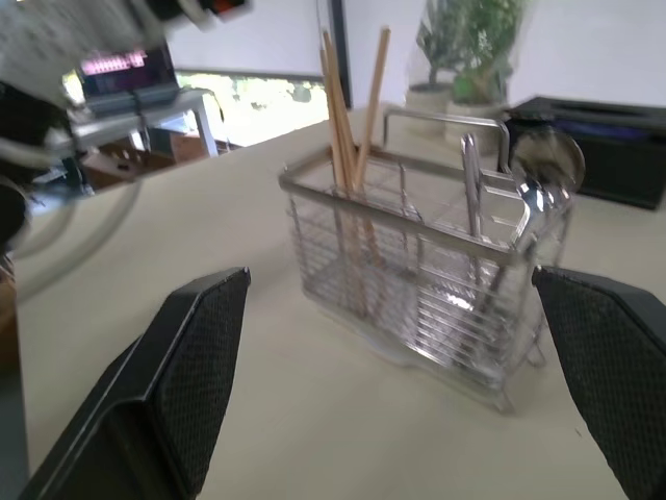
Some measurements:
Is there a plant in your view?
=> Yes, there is leafy greenery in a pot behind the basket.
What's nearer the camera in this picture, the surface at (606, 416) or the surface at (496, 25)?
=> surface at (606, 416)
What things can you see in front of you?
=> I can see a wire basket holding utensils, some potted greenery, a black box and my gripper's fingers on a pale table.
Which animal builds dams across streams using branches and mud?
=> The beaver
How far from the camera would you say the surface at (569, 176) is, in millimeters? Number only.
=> 253
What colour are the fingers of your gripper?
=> Black
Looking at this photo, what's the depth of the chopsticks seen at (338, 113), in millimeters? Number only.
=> 352
